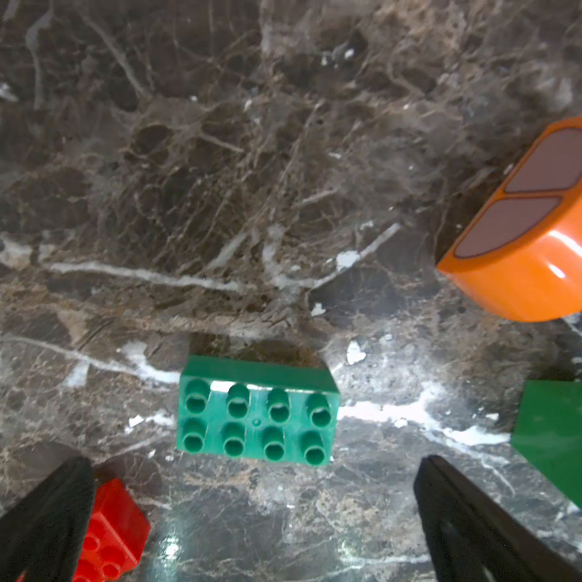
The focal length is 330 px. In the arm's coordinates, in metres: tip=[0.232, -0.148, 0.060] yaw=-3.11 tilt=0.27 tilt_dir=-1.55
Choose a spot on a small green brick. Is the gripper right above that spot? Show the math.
Small green brick: at (254, 411)
Going straight down, the gripper lands at: (252, 410)
Error right in the picture ≈ 0.001 m
Error up in the picture ≈ -0.001 m
Picture right, in the arm's axes = (cos(yaw), sin(yaw)) = (cos(-3.11), sin(-3.11)) = (-1.000, -0.032)
Picture up, in the arm's axes = (-sin(yaw), cos(yaw)) = (0.032, -1.000)
Move = error right × picture right + error up × picture up = 0.001 × (-1.000, -0.032) + (-0.001) × (0.032, -1.000) = (-0.001, 0.001) m
Goal = tip + move = (0.232, -0.148) + (-0.001, 0.001) = (0.231, -0.147) m
Distance to move = √((-0.001)² + 0.001²) = 0.001 m
Lined up (within 0.02 m)? 0.001 < 0.02, so yes
